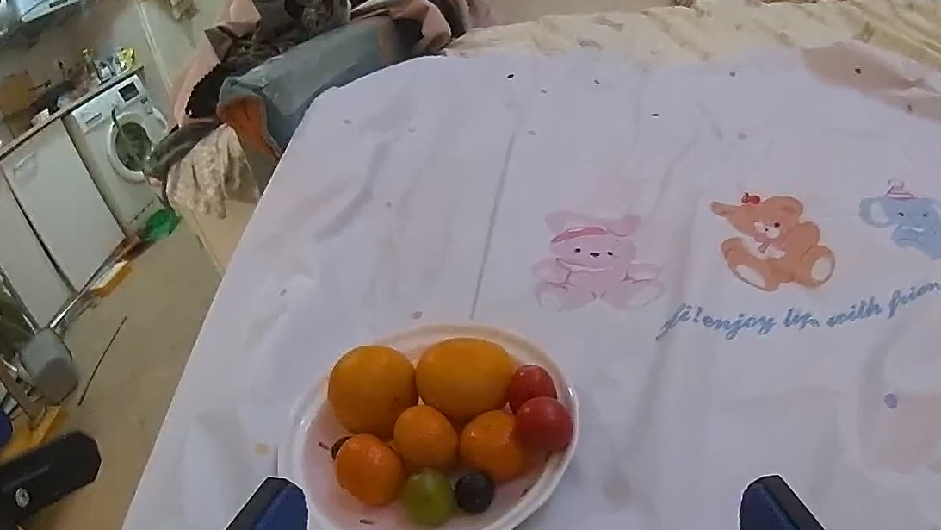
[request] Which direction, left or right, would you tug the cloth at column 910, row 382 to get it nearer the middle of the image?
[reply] Left
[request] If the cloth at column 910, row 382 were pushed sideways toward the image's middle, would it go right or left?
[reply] Left
